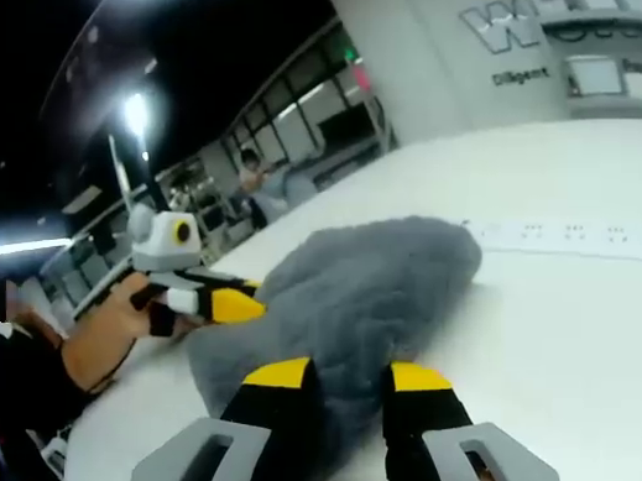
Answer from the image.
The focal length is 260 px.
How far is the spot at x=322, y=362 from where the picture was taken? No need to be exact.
110 mm
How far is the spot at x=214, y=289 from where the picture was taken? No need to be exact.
223 mm
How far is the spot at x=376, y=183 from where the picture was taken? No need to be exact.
568 mm
